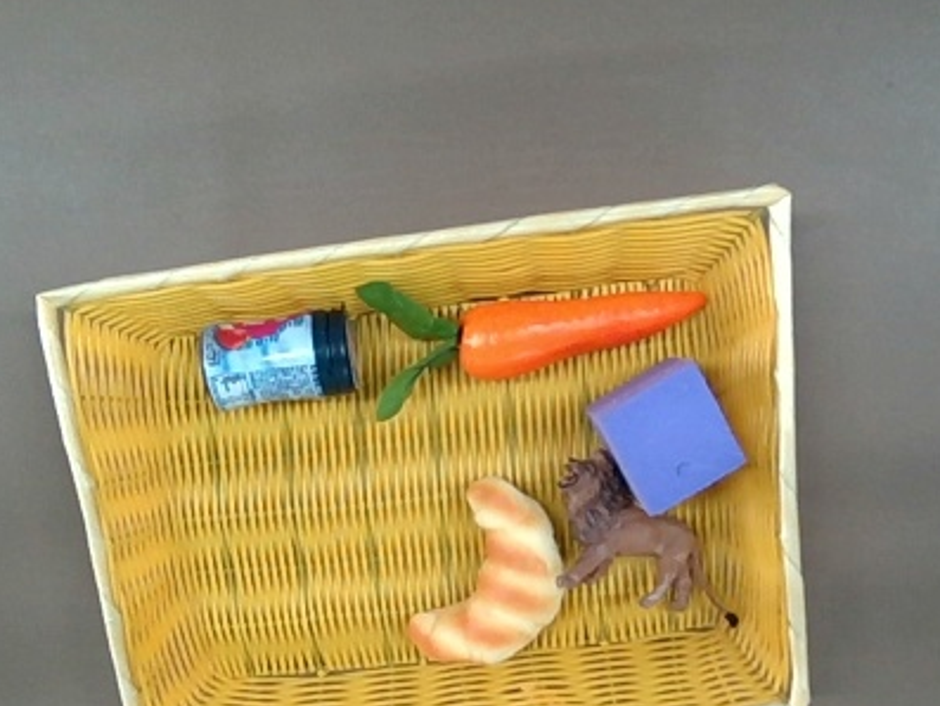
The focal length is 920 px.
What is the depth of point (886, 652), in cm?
57.2
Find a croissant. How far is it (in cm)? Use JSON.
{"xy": [517, 595], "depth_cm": 52.5}
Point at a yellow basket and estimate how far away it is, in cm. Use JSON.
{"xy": [271, 541], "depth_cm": 55.6}
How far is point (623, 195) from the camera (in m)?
0.520
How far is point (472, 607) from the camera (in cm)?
53.9
